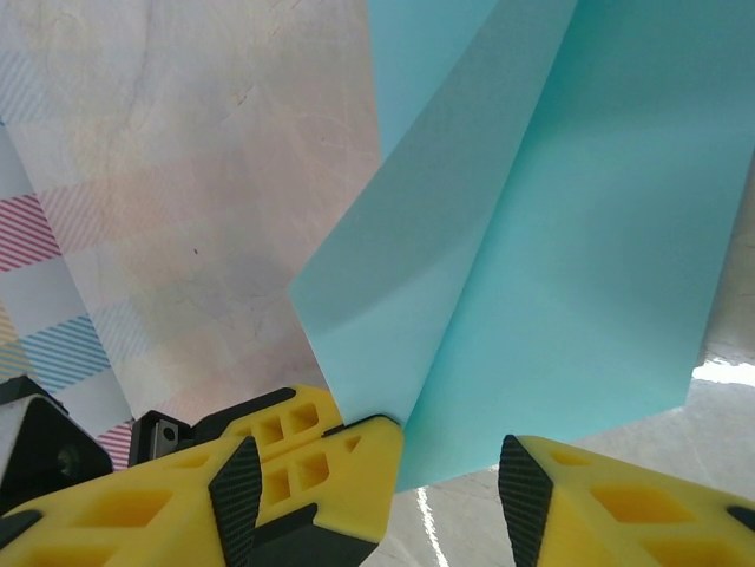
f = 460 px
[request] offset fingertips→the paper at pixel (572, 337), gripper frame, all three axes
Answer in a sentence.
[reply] The move that takes the tool tip to the paper at pixel (572, 337), in its own frame, is 0.052 metres to the right, 0.005 metres up and 0.038 metres forward.
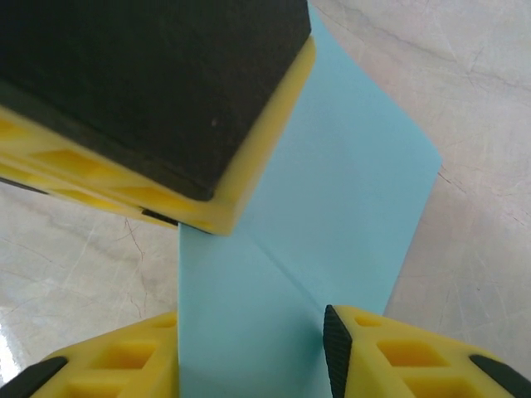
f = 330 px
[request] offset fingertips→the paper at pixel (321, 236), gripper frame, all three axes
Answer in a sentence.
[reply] The move that takes the tool tip to the paper at pixel (321, 236), in its own frame, is 0.020 metres to the right, 0.009 metres up and 0.031 metres forward.
